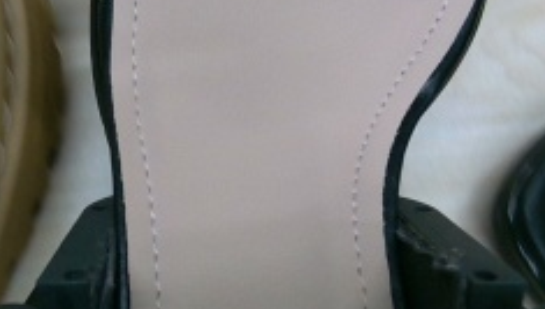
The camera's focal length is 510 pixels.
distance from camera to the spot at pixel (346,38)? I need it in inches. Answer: 3.8 inches
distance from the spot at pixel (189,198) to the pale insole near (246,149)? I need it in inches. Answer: 0.5 inches
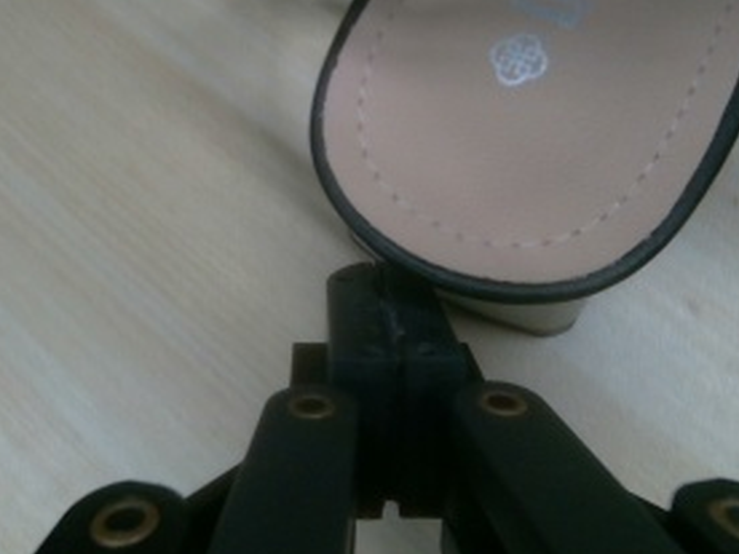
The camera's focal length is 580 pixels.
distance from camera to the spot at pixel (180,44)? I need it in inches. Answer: 5.6 inches
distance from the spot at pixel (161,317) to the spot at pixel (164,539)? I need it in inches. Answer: 3.4 inches
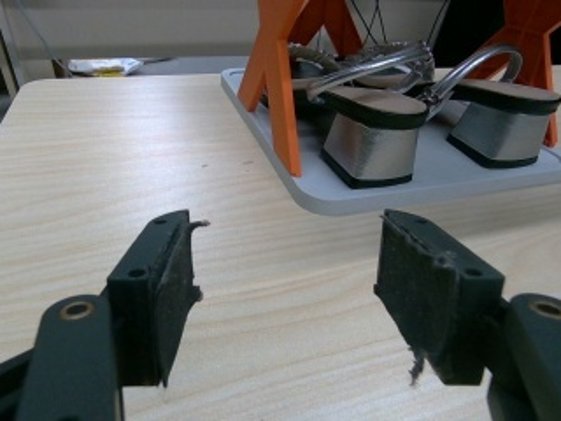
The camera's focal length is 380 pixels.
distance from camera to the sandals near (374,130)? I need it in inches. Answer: 9.5 inches
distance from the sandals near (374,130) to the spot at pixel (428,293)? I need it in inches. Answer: 6.8 inches
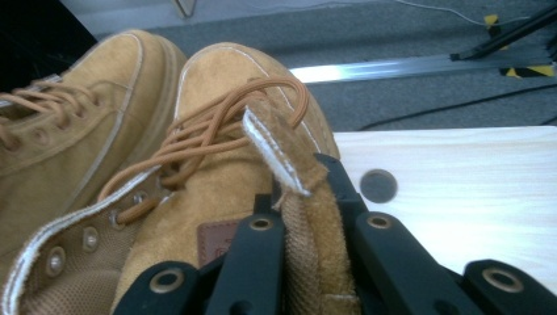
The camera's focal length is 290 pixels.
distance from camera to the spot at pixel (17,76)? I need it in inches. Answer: 47.0 inches
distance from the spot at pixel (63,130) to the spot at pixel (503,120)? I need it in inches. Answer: 52.8 inches
